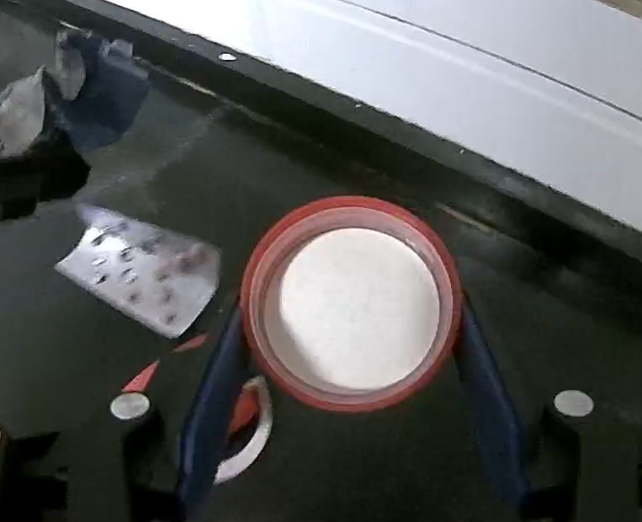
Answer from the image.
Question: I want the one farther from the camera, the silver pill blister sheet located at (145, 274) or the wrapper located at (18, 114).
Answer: silver pill blister sheet

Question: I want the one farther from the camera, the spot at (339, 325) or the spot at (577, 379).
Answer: spot at (577, 379)

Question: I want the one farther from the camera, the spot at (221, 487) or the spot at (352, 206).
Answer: spot at (221, 487)

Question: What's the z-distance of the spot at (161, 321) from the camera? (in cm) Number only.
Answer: 29.7

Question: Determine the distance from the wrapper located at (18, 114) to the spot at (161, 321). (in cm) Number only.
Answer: 17.9

